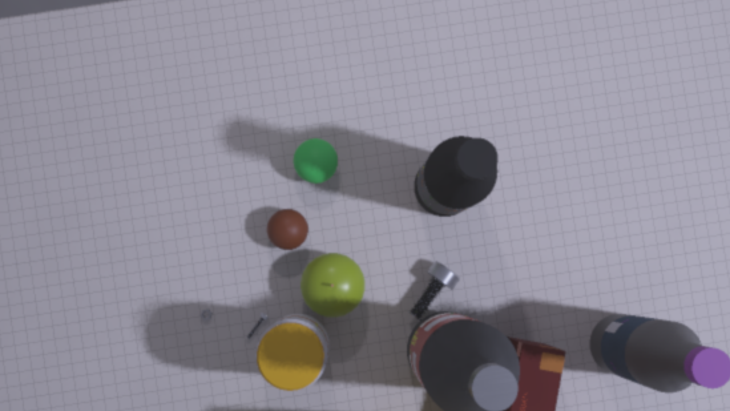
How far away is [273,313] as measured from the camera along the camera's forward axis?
0.91 metres

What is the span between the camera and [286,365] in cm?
77.4

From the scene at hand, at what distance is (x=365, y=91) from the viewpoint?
0.93 metres

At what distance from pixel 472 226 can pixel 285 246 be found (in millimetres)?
185

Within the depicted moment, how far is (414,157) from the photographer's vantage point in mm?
923

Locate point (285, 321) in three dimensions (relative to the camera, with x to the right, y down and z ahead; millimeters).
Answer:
(-68, 99, 795)

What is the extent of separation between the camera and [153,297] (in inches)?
35.73

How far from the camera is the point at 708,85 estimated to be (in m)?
0.94

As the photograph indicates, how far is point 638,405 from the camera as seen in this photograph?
91.0 centimetres

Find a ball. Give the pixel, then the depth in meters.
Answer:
[287,229], 0.875 meters

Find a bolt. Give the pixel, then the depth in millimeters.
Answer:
(435,286), 893 millimeters

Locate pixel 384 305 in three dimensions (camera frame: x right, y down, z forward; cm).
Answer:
(1.9, 9.7, 91.2)

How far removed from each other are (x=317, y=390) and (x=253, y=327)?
87 mm

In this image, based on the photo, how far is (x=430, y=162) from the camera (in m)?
0.78

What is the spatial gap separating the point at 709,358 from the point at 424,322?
0.27 meters

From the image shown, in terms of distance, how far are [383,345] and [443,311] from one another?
0.07m

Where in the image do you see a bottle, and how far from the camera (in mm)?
(456, 176), 725 mm
